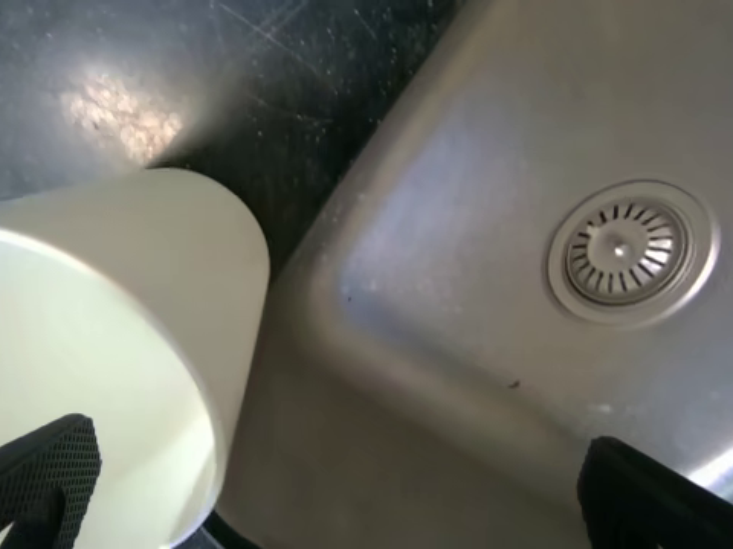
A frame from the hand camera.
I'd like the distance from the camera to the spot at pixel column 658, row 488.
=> Approximately 78 mm.
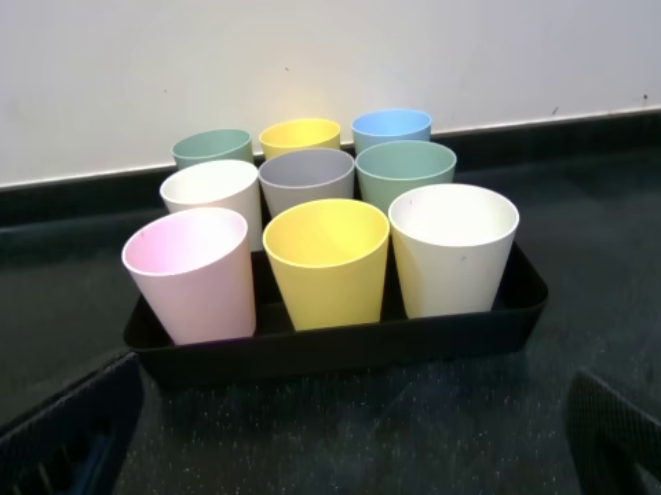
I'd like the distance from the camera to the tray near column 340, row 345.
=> Approximately 273 mm.
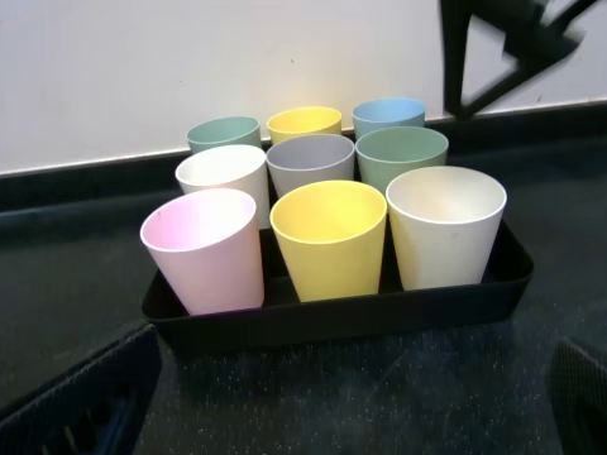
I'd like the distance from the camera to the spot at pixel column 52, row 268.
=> Approximately 417 mm.
